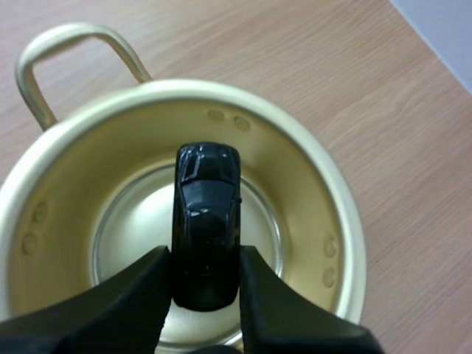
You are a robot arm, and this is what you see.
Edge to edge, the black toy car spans 2.6 cm.
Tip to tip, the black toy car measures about 6.7 cm.
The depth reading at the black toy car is 10.8 cm.
